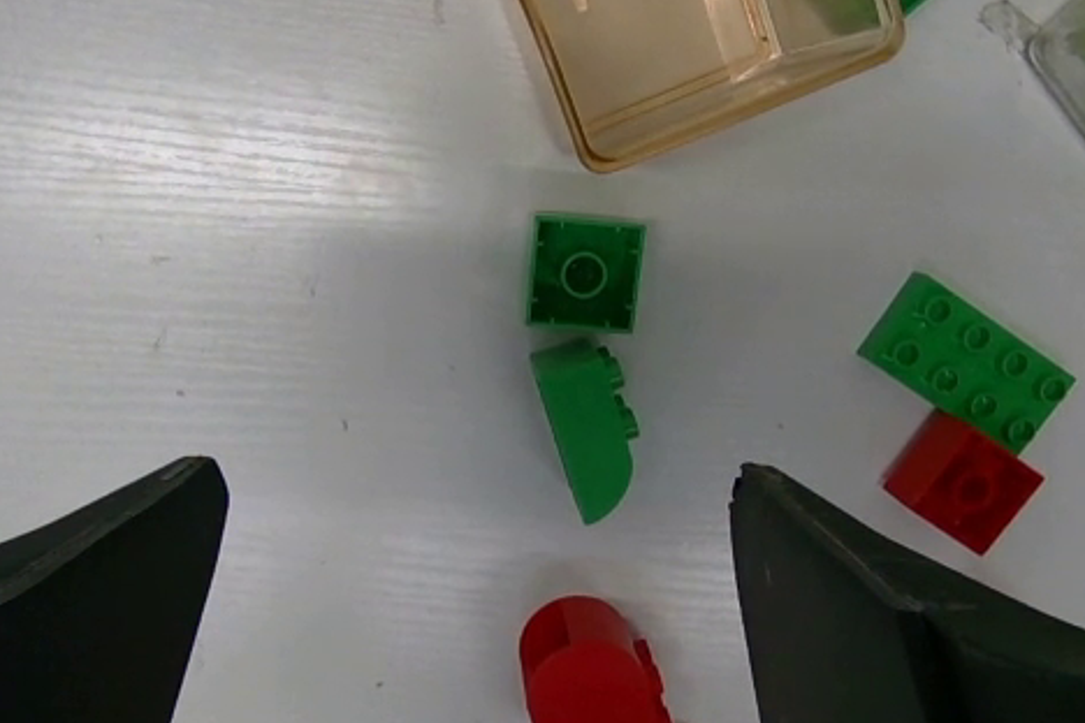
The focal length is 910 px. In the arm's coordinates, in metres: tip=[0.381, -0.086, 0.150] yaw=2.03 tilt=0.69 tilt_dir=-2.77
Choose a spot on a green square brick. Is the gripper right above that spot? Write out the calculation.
Green square brick: pixel (583, 258)
Spot straight below the gripper: (448, 352)
Error right in the image ~ 0.037 m
Error up in the image ~ 0.031 m
Image right, in the arm's axes = (cos(yaw), sin(yaw)) = (cos(2.03), sin(2.03)) = (-0.443, 0.896)
Image up, in the arm's axes = (-sin(yaw), cos(yaw)) = (-0.896, -0.443)
Move = error right * image right + error up * image up = 0.037 * (-0.443, 0.896) + 0.031 * (-0.896, -0.443) = (-0.044, 0.019) m
Goal = tip + move = (0.381, -0.086) + (-0.044, 0.019) = (0.337, -0.067) m
Length of the move = sqrt((-0.044)**2 + 0.019**2) = 0.048 m
Lined up (within 0.02 m)? 0.048 >= 0.02, so no
